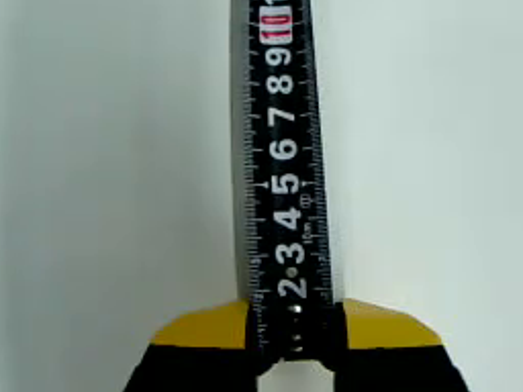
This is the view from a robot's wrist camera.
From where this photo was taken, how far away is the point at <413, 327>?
~91 mm

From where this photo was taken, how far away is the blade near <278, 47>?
~127 mm

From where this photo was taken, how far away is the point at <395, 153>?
~136 mm

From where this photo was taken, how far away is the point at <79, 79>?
~141 mm

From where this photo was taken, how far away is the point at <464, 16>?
~138 mm

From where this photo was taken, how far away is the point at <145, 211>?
~137 mm

